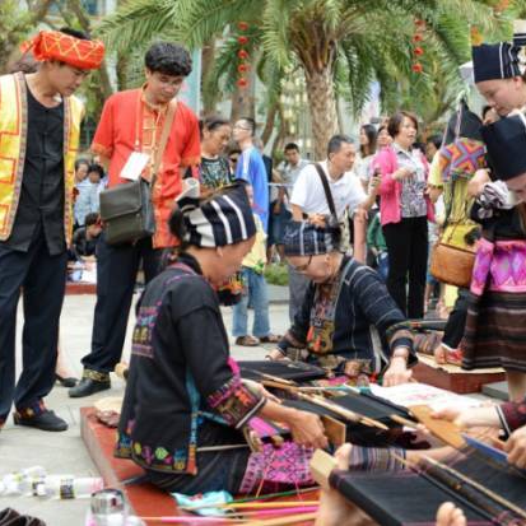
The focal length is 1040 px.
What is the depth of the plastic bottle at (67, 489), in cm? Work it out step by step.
Edges: (33, 486), (102, 488)
Actual size ≈ 27.6 cm
Size in pixels = √((102 - 33)² + (488 - 486)²) = 69 px
Depth = focal length · actual size / size in pixels = 1040 · 27.6 / 69 = 416.0 cm
